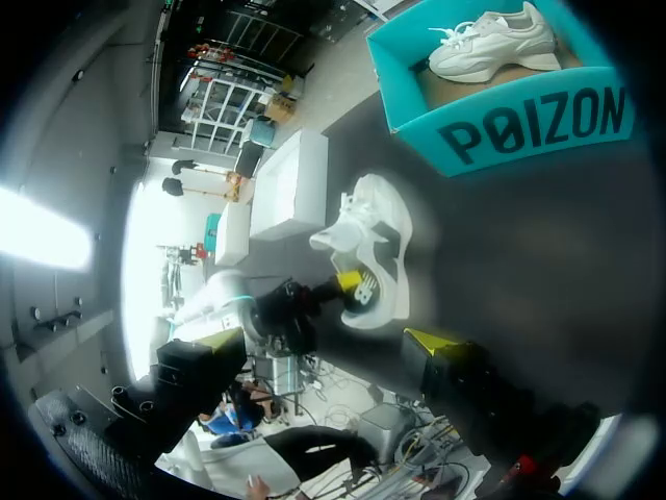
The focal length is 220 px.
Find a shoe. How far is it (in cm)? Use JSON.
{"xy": [368, 239], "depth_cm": 36.1}
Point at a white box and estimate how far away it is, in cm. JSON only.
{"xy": [232, 244], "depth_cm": 115.7}
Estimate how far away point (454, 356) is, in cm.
6.5
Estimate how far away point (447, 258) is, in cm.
31.4
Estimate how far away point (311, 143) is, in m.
0.58
